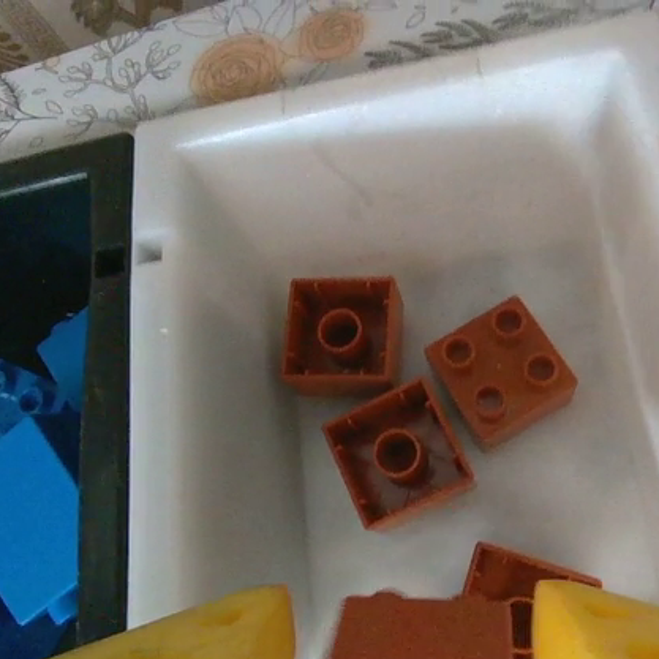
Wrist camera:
- How far off is the blue brick located at [10, 504] from whoever took this picture, in inches?
- 5.6 inches
- How far off is the orange-brown lego located at [498, 364] from whoever took this picture, in inches?
- 6.7 inches
- sideways move needed to align with the orange-brown lego located at [498, 364], in inches?
- right: 1.0 inches
- From the wrist camera, does the blue brick located at [10, 504] show up left or right of the gripper?
- left
- What is the vertical displacement of the orange-brown lego located at [498, 364] from the gripper axis in the gripper frame, in inches?
- up: 0.1 inches
